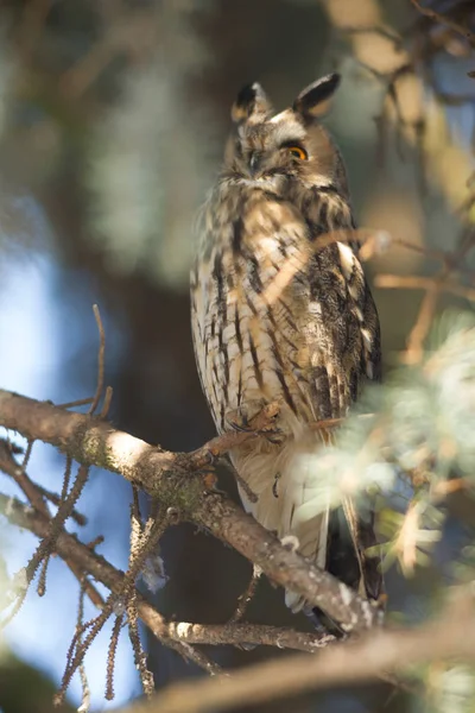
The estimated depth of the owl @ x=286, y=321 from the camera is 81.6 centimetres.
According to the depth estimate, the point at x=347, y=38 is 95.9 centimetres from the camera.
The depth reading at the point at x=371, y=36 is 95.5 centimetres.
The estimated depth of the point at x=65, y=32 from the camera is 94.0 centimetres.
